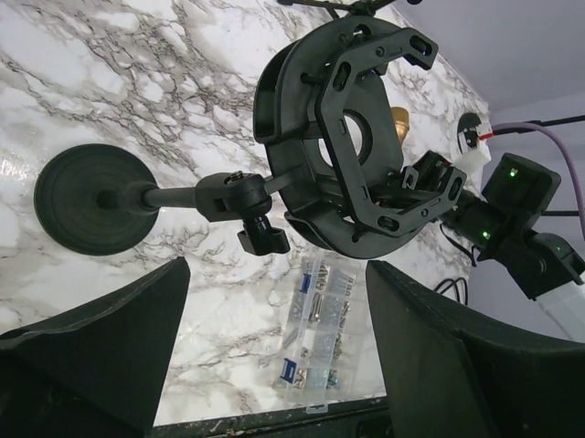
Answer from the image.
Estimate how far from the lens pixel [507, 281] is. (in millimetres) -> I'd estimate 840 mm.
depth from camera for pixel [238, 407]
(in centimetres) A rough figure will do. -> Somewhere near 46 cm.
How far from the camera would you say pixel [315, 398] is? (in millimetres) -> Pixel [315, 398] sits about 550 mm away.
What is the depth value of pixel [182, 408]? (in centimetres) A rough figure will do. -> Somewhere near 42 cm.
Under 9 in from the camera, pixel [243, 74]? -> No
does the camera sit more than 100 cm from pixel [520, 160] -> No
